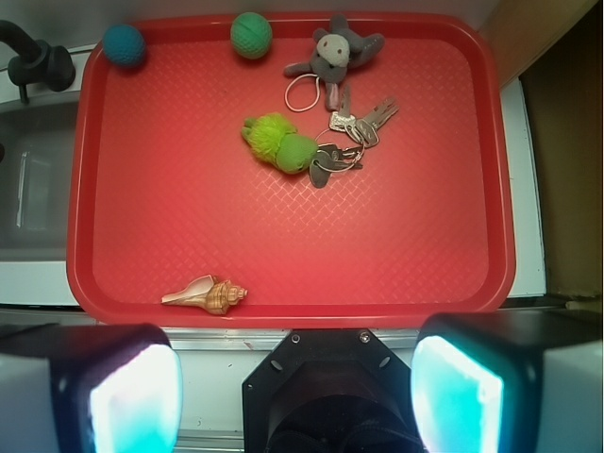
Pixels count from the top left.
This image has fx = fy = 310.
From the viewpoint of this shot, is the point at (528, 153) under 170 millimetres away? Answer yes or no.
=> no
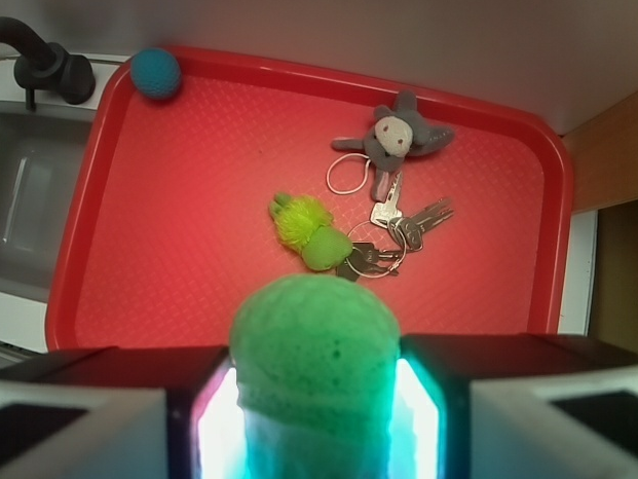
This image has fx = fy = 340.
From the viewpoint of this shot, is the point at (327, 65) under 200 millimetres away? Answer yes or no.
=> no
